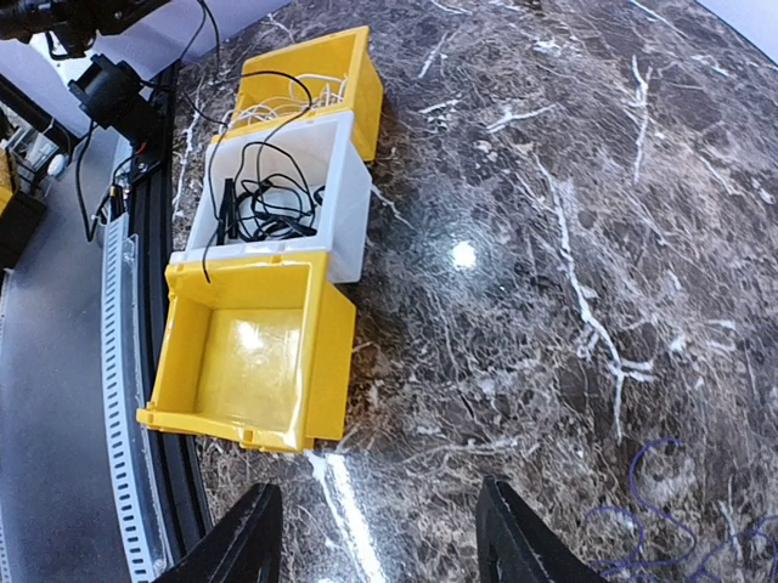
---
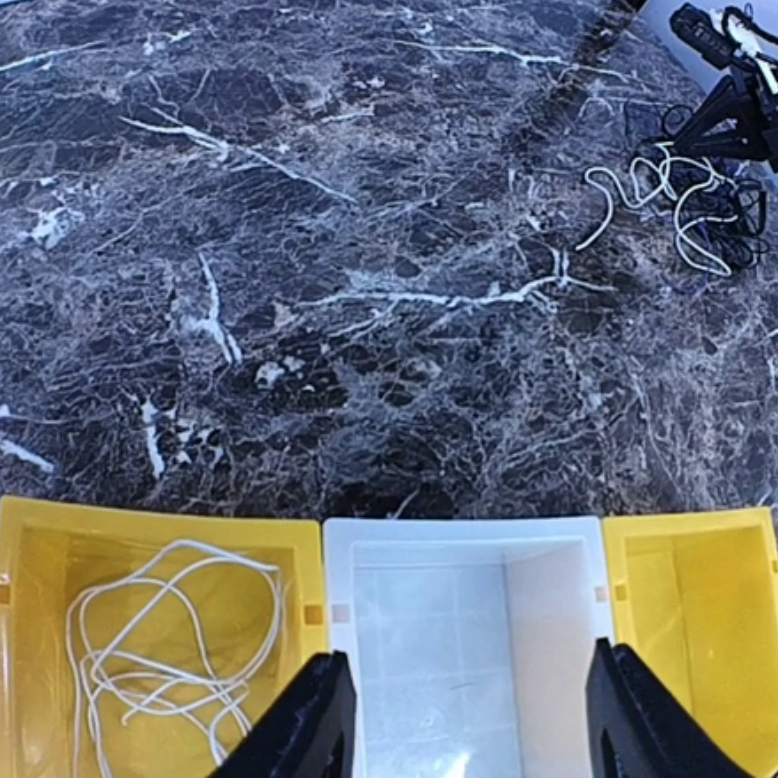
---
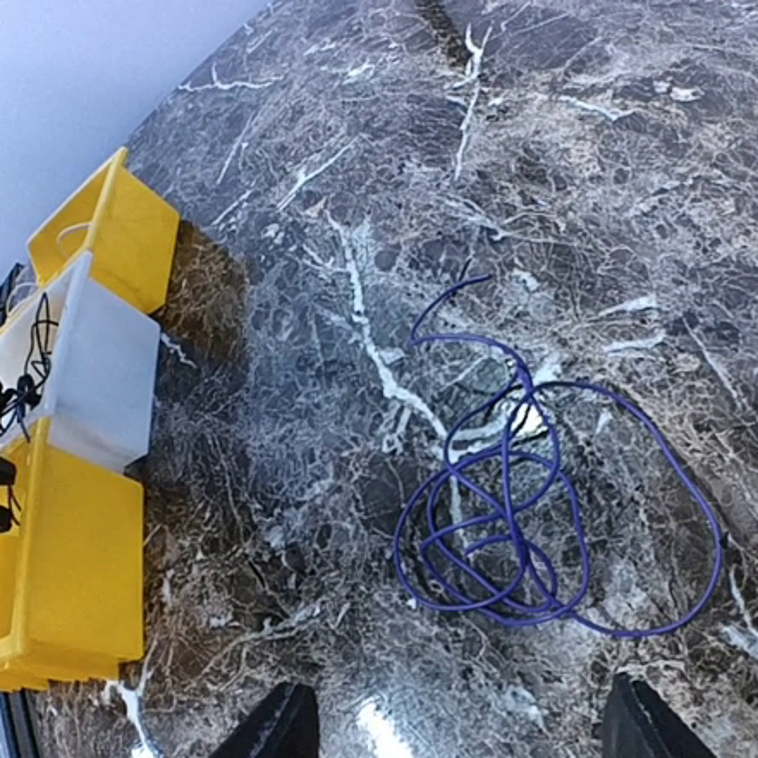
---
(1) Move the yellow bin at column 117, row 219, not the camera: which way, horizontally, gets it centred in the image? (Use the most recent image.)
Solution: right
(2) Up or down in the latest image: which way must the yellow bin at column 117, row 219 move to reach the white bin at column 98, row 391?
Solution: down
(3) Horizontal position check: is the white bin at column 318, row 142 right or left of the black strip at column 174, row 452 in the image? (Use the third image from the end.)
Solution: right
